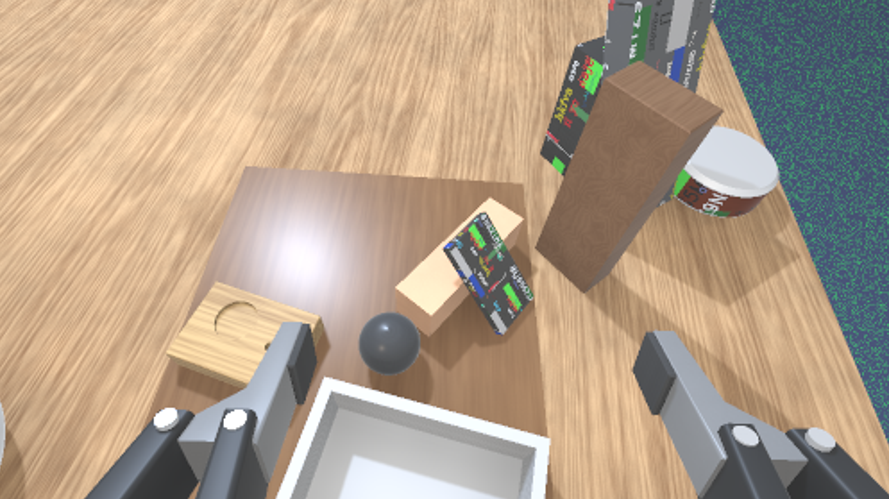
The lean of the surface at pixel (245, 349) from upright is 89°.
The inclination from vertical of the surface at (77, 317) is 90°.
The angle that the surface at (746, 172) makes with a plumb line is 90°.
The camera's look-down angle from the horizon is 55°.
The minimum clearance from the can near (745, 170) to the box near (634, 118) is 4.3 inches.
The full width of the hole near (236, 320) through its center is 1.1 inches.
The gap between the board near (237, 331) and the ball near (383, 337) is 1.2 inches.
